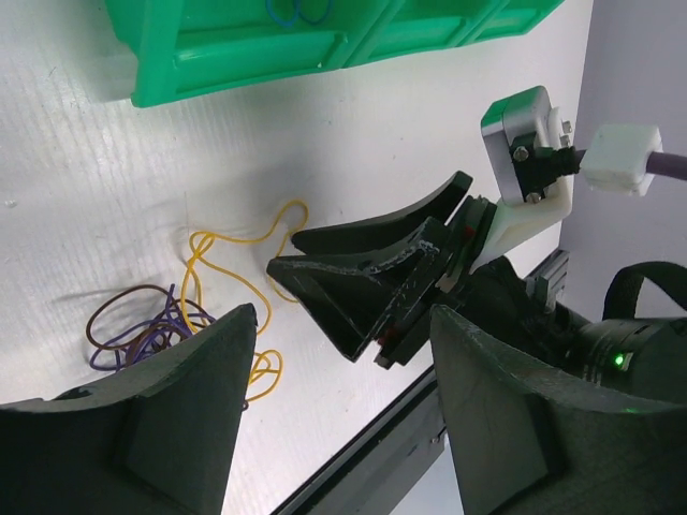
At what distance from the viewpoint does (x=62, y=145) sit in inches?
7.20

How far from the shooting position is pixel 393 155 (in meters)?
0.343

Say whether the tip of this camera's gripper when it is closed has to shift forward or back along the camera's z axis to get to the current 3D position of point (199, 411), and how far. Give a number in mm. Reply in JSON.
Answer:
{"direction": "back", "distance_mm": 56}

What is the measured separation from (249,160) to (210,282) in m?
0.077

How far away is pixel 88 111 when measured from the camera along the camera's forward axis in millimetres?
186

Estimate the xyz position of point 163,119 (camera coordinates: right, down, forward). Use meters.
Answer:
(-0.092, -0.073, 0.210)

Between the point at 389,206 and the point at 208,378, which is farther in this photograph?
the point at 389,206

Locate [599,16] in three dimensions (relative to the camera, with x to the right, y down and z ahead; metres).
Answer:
(0.356, -0.347, 0.584)

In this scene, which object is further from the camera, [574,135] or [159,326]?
[574,135]

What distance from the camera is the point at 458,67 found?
0.374 metres

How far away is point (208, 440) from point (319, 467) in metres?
0.326

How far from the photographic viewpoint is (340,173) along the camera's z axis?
1.008 ft

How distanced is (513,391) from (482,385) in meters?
0.018

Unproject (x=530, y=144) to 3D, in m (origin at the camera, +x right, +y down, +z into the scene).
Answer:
(0.075, -0.049, 0.171)

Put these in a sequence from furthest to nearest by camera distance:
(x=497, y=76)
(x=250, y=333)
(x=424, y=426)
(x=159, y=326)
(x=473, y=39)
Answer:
(x=424, y=426)
(x=497, y=76)
(x=473, y=39)
(x=159, y=326)
(x=250, y=333)

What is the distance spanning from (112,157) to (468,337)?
0.599 feet

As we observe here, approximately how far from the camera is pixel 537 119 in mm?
168

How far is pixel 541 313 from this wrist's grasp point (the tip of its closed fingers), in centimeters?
12.1

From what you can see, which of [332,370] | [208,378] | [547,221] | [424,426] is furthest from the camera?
[424,426]

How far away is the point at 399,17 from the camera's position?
0.831ft

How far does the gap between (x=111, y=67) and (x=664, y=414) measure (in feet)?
0.741

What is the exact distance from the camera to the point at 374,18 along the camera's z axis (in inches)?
8.25

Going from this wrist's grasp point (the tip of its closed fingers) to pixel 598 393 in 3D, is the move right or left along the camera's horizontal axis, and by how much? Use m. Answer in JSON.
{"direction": "right", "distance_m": 0.046}

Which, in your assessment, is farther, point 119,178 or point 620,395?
point 119,178

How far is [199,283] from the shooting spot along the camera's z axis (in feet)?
0.818

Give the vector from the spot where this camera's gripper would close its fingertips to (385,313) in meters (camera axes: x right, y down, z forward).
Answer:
(0.022, 0.009, 0.071)

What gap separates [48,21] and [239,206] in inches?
4.76
